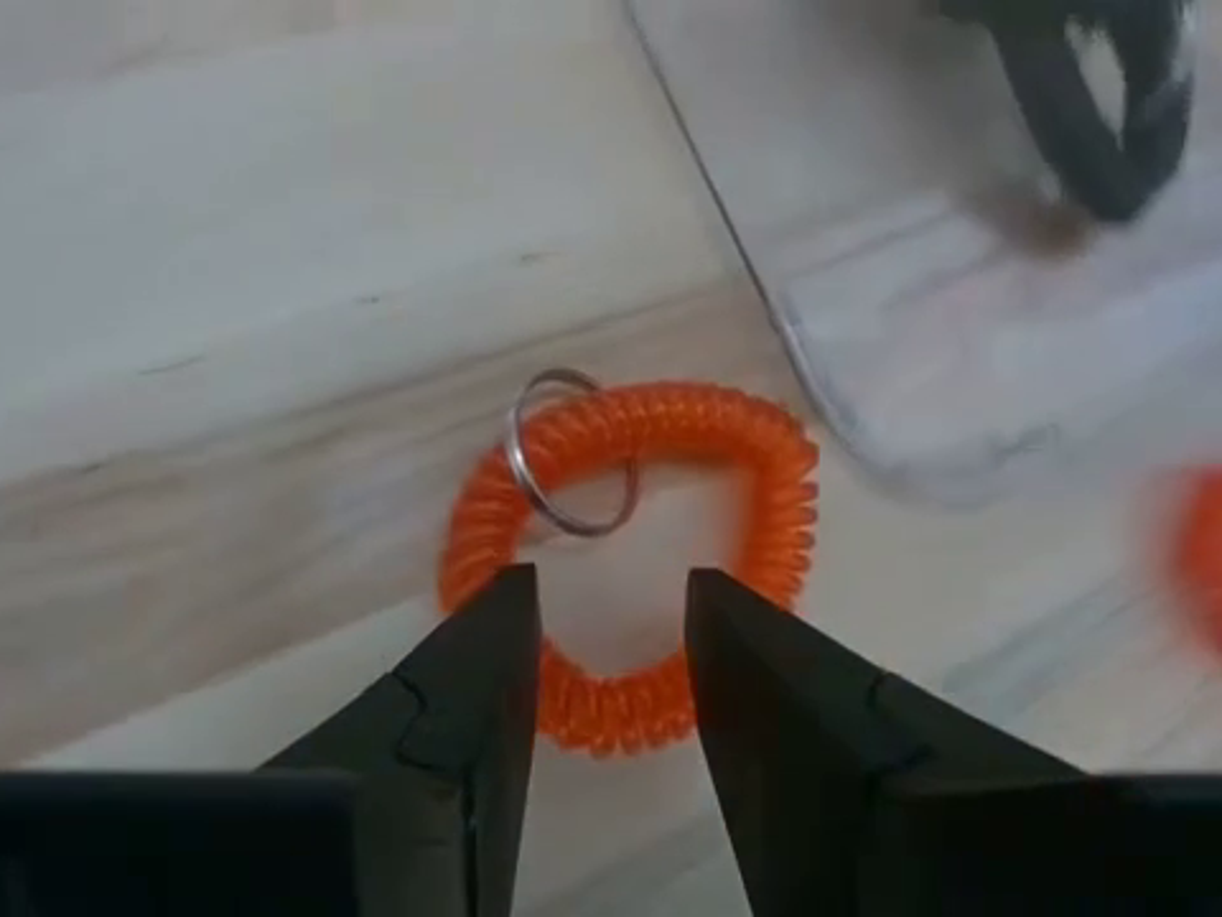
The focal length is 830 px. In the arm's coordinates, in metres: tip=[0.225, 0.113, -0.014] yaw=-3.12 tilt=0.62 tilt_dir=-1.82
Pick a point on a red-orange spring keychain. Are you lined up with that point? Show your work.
Red-orange spring keychain: pixel (612, 429)
Spot straight below the gripper: (614, 610)
Offset right in the picture: about 0.000 m
Offset up in the picture: about 0.024 m
Picture right, in the arm's axes = (cos(yaw), sin(yaw)) = (cos(-3.12), sin(-3.12)) = (-1.000, -0.022)
Picture up, in the arm's axes = (-sin(yaw), cos(yaw)) = (0.022, -1.000)
Move = offset right * picture right + offset up * picture up = 0.000 * (-1.000, -0.022) + 0.024 * (0.022, -1.000) = (0.001, -0.024) m
Goal = tip + move = (0.225, 0.113) + (0.001, -0.024) = (0.226, 0.089) m
Distance to move = sqrt(0.001^2 + (-0.024)^2) = 0.024 m
Lined up (within 0.02 m)? 0.024 >= 0.02, so no
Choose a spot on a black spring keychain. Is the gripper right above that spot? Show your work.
Black spring keychain: pixel (1113, 166)
Spot straight below the gripper: (614, 610)
Offset right in the picture: about 0.088 m
Offset up in the picture: about 0.074 m
Picture right, in the arm's axes = (cos(yaw), sin(yaw)) = (cos(-3.12), sin(-3.12)) = (-1.000, -0.022)
Picture up, in the arm's axes = (-sin(yaw), cos(yaw)) = (0.022, -1.000)
Move = offset right * picture right + offset up * picture up = 0.088 * (-1.000, -0.022) + 0.074 * (0.022, -1.000) = (-0.086, -0.076) m
Goal = tip + move = (0.225, 0.113) + (-0.086, -0.076) = (0.139, 0.037) m
Distance to move = sqrt((-0.086)^2 + (-0.076)^2) = 0.115 m
Lined up (within 0.02 m)? 0.115 >= 0.02, so no
